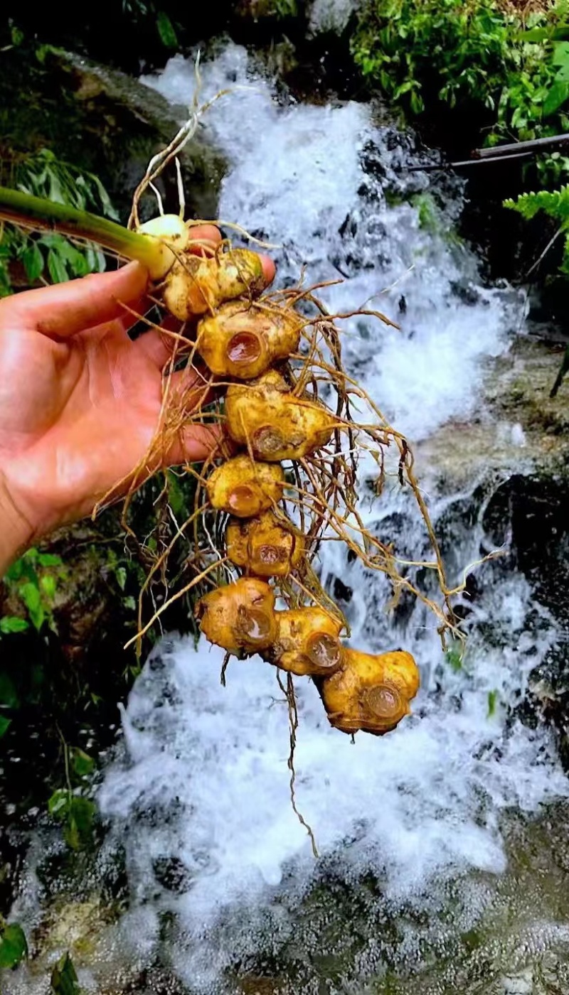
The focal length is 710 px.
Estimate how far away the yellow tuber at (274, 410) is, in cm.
30.4
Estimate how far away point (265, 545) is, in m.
0.308
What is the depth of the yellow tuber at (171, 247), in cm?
31.3
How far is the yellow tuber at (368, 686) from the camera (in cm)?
29.0
